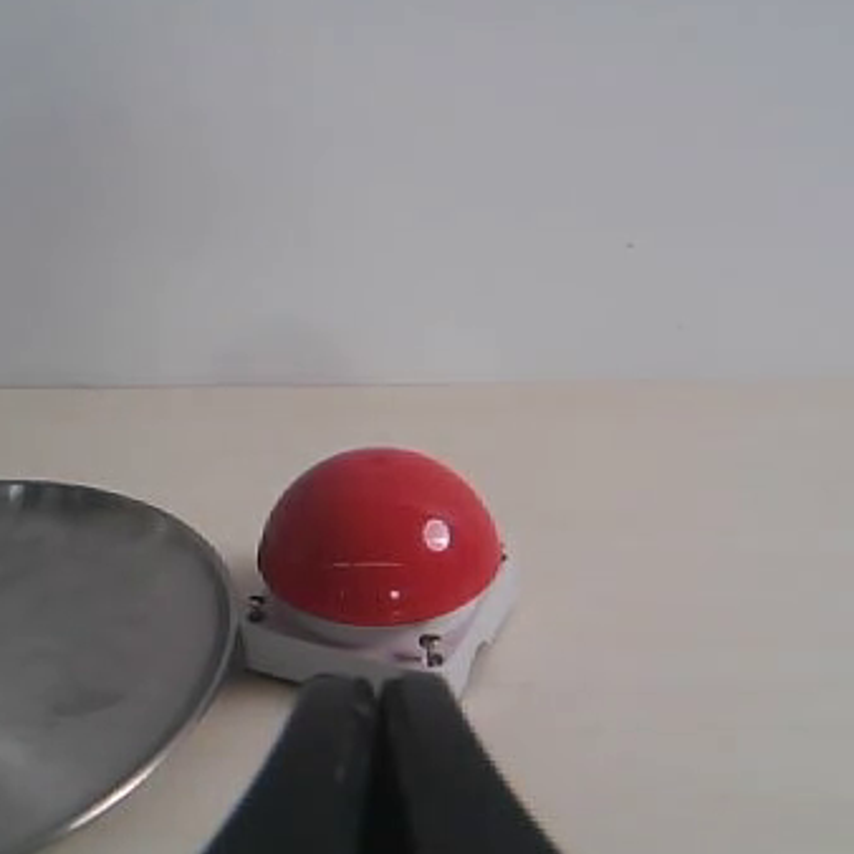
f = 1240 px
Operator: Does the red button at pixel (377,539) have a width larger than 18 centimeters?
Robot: no
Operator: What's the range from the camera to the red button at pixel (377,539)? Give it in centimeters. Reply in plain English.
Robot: Relative to the camera, the red button at pixel (377,539) sits at a depth of 45 centimeters.
